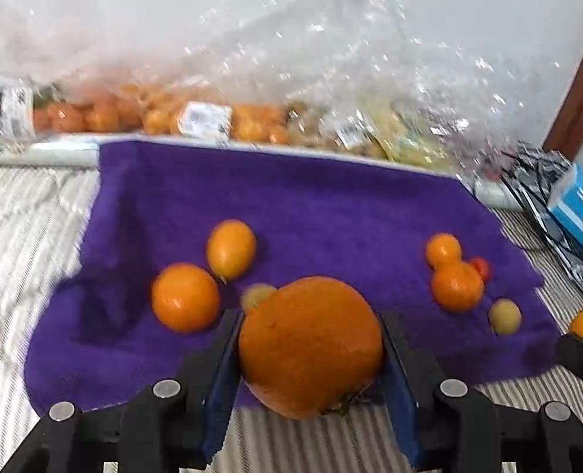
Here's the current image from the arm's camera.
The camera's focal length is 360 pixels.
Depth estimate for the spot at [436, 326], please.
Approximately 24.9 centimeters
How far into the scene is the spot at [50, 184], counting from the camera?
Approximately 29.0 centimeters
Which sits further from the lens, the spot at [176, 281] or the spot at [375, 305]?
The spot at [375, 305]
Tell me the distance from the camera to the spot at [550, 427].
Approximately 5.7 centimeters
From this vantage point, how far off is the spot at [281, 93]?
Approximately 38.7 centimeters
Is the spot at [230, 83] less than 20 centimeters from the camera? (Y/N)
N
